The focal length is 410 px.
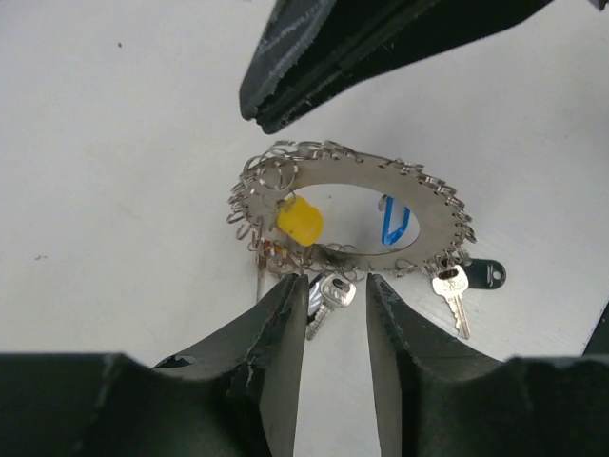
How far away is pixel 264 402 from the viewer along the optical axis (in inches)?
2.73

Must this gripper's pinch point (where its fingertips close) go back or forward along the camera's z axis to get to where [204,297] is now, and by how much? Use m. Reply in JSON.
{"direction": "forward", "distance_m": 0.188}

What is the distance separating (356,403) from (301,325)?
18.7 centimetres

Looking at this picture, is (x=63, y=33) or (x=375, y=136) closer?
(x=375, y=136)

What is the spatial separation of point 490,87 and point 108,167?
0.348 m

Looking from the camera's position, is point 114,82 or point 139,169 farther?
point 114,82

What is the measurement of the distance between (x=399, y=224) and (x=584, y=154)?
0.184m

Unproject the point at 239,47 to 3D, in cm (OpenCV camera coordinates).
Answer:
(-6.3, -17.6, 40.9)

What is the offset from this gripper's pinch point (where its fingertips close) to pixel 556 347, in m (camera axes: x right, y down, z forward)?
(0.157, 0.059, 0.112)

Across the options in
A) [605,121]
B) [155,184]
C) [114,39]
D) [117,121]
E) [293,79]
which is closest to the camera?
[293,79]

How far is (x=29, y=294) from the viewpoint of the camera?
14.94 inches

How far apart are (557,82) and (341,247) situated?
8.66 inches

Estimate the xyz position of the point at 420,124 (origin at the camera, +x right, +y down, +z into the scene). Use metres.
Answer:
(0.096, -0.086, 0.335)

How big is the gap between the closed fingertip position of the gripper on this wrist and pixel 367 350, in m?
0.161

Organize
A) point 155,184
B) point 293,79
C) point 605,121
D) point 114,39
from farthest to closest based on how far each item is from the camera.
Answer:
point 114,39 → point 155,184 → point 605,121 → point 293,79

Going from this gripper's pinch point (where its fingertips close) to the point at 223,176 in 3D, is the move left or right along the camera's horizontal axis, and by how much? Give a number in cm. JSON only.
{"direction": "left", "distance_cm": 8.1}

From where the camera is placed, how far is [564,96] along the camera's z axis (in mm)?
311

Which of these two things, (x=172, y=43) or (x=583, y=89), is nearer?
(x=583, y=89)

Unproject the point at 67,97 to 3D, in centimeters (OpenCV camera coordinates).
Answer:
(-24.1, -13.3, 44.2)

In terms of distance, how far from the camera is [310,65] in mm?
102

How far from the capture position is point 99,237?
379mm

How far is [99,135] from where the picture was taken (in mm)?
415

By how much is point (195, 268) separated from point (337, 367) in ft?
0.462

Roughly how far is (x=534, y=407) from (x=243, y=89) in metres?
0.103

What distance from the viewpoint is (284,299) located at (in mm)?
115

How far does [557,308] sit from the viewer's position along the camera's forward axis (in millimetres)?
267

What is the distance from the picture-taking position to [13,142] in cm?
44.0
